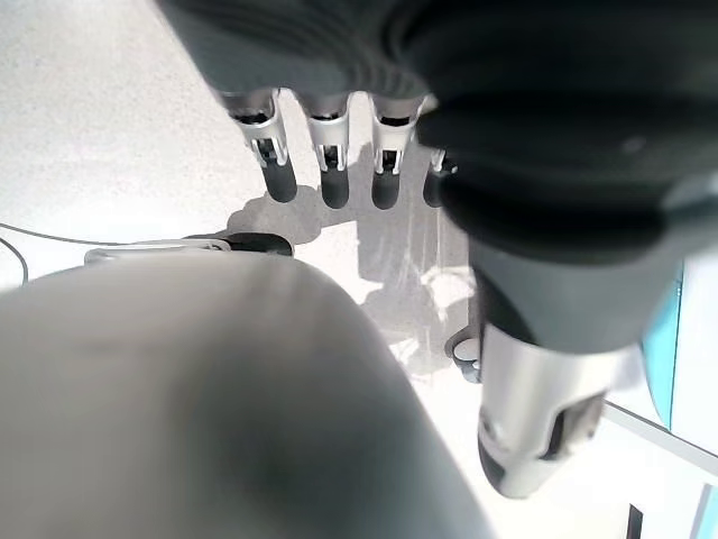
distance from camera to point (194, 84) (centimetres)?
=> 59.0 centimetres from the camera.
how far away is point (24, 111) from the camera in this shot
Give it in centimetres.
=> The depth is 53.2 centimetres.
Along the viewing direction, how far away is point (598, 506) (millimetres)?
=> 973 millimetres.
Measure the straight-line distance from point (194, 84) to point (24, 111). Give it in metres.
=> Roughly 0.254 metres.
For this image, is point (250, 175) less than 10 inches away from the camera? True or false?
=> False
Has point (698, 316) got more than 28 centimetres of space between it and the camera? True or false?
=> True
